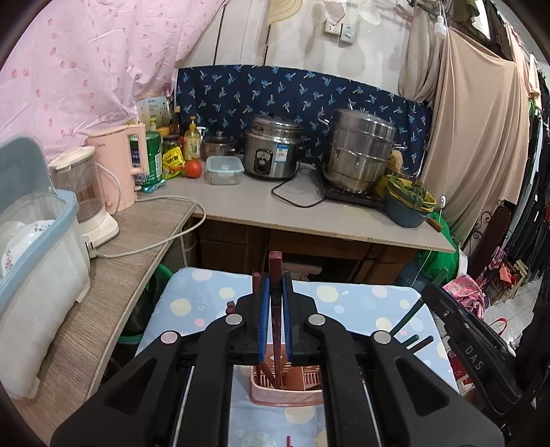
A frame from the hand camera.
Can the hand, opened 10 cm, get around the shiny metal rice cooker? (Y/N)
N

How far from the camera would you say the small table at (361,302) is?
Somewhere near 45.7 cm.

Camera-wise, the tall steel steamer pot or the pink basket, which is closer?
I'd say the pink basket.

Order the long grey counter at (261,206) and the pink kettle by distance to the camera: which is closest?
The pink kettle, by the look of it.

